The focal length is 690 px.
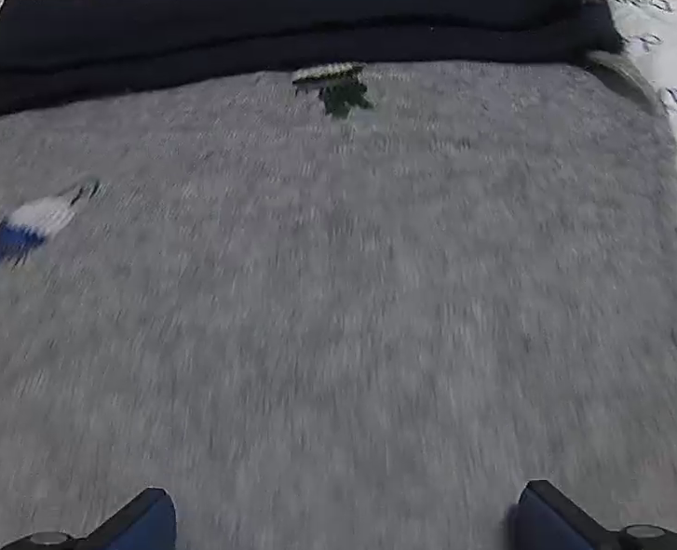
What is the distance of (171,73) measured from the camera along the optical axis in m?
0.31

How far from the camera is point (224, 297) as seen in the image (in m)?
0.19

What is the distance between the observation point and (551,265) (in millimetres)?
179

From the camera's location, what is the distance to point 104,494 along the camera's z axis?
0.14m

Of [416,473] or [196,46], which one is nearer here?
[416,473]

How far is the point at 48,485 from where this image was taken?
14.4 centimetres

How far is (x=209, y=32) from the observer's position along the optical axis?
1.086ft

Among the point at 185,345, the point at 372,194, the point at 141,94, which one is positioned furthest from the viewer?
the point at 141,94

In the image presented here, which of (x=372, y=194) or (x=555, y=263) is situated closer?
(x=555, y=263)

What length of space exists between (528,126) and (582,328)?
0.10 m

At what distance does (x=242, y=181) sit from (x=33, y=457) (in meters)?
0.12

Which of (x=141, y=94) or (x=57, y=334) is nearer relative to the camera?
(x=57, y=334)

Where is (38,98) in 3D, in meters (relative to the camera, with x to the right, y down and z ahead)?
(-0.147, -0.090, 0.314)

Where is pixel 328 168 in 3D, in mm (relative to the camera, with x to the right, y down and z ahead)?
(-3, -35, 228)

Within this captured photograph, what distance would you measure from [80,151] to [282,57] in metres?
0.10

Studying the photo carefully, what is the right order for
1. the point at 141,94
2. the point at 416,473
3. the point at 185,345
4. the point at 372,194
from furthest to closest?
the point at 141,94 > the point at 372,194 > the point at 185,345 > the point at 416,473

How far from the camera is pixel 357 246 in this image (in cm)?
19.5

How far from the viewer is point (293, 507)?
13.5cm

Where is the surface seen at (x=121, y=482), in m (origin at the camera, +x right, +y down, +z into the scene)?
(-0.048, 0.045, 0.144)

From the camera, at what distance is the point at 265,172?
0.23 m

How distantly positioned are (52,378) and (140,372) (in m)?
0.03

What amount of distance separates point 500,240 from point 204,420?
9.4 centimetres
